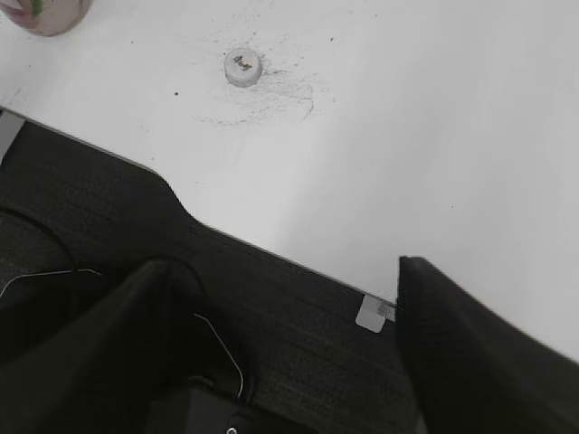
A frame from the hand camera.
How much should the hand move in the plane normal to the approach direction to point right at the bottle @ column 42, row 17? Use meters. left 0.188 meters, up 0.058 meters
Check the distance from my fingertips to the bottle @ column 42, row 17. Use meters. 0.348 meters
